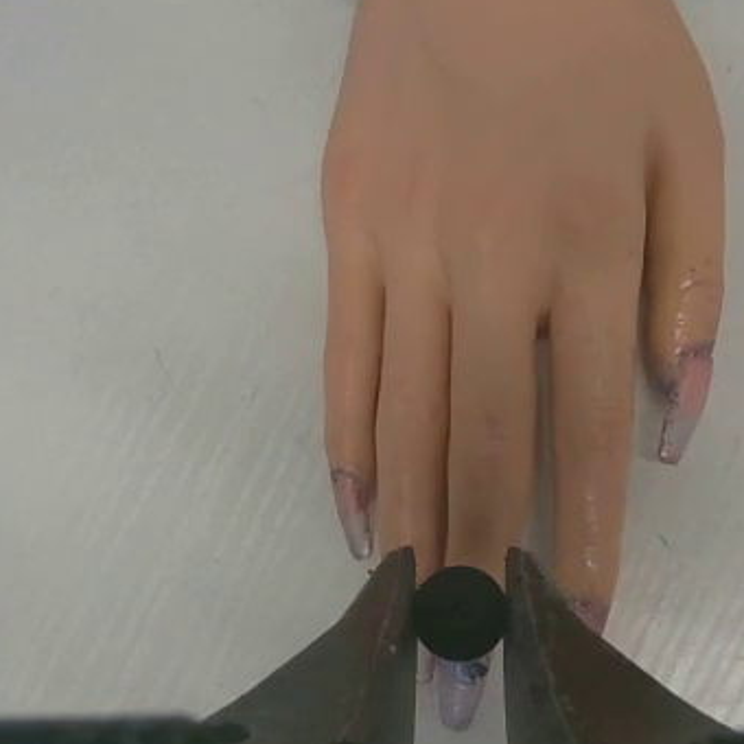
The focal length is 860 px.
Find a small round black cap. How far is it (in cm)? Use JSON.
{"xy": [460, 605], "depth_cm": 12.9}
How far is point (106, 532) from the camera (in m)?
0.197
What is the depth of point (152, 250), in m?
0.205
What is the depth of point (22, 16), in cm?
21.4
